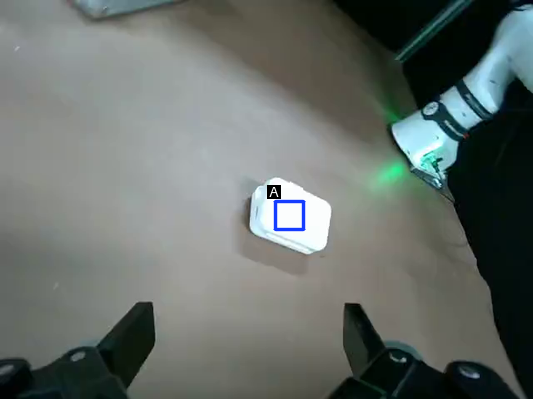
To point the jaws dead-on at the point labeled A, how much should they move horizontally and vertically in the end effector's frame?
3.1 cm to the right, then 0.3 cm up.
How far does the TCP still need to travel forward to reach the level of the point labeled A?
26.4 cm.
